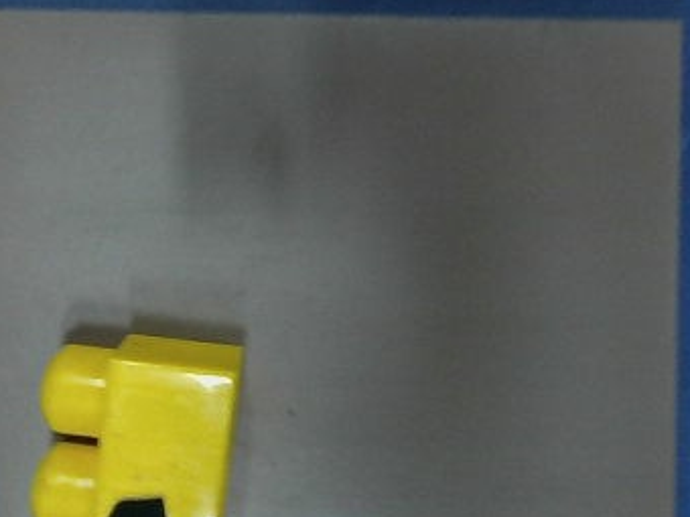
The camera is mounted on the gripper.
Query: Judge whether pixel column 317, row 440 lies more than 46 cm away from the camera. Reply YES or NO.
Result: NO
Query: what depth is pixel column 315, row 37 at
(Unit: centimetres) Leave out the unit.
Result: 29.4
Query: Where along the depth axis is pixel column 17, row 447, counting from the camera in centimetres? Leave out the unit.
Result: 31.4
Query: How much is the distance from pixel column 315, row 37 to pixel column 67, row 396 in centimetres? Leave out the unit.
Result: 13.2
Query: Compute the norm of the vector from pixel column 41, row 471 to pixel column 17, row 447. (Unit: centimetres) Leave out the unit.
Result: 2.5
Query: What's the z-distance of pixel column 41, row 471 from the camera in centimetres? Leave out the unit.
Result: 29.3
